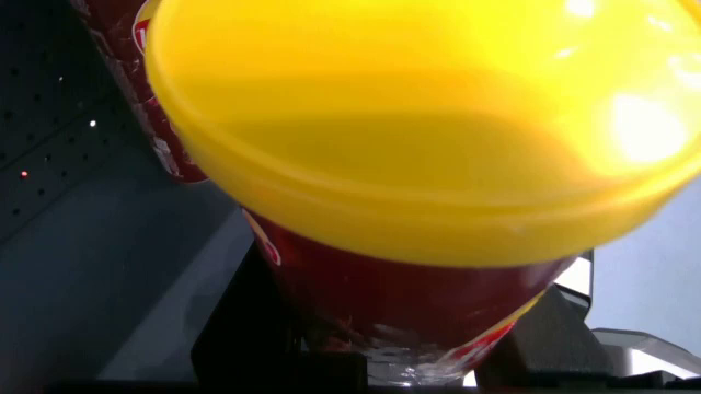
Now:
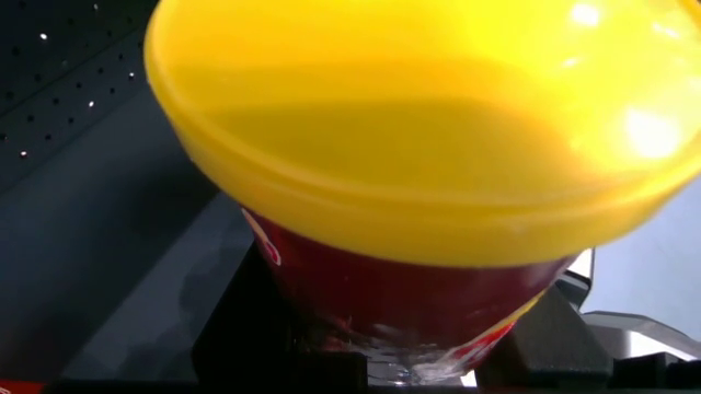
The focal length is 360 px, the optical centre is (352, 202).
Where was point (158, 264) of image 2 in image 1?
[165, 292]
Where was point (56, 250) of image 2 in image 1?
[70, 280]
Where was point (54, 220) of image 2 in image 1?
[68, 252]
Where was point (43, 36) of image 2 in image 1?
[61, 79]
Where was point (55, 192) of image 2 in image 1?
[69, 224]
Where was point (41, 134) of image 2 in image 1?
[57, 170]
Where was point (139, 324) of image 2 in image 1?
[148, 351]
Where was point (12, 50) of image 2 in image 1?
[34, 97]
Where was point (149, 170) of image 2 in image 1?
[157, 201]
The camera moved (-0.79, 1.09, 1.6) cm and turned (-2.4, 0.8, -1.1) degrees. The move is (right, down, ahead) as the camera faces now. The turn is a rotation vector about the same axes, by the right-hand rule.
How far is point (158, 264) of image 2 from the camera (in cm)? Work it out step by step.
Same point in image 1: (165, 292)
Lens distortion: small
With the camera's turn undone = (165, 292) rotated by (2.4, -0.8, 1.1) degrees = (159, 273)
Parallax in y = 273 - 264 = 9 px, too small to triangulate
Depth ≈ 27.9 cm
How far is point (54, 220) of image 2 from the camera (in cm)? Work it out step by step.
Same point in image 1: (68, 252)
Lens distortion: small
With the camera's turn undone = (68, 252) rotated by (2.4, -0.8, 1.1) degrees = (60, 232)
Parallax in y = 232 - 220 = 12 px
Pixels from centre = 232 - 202 = 30 px
Depth = (focal length * move down - pixels from centre * move ahead) / parallax = (360 * 1.09 - 30 * 1.6) / 12 = (392.4 - 48) / 12 = 344.4 / 12 = 28.7 cm
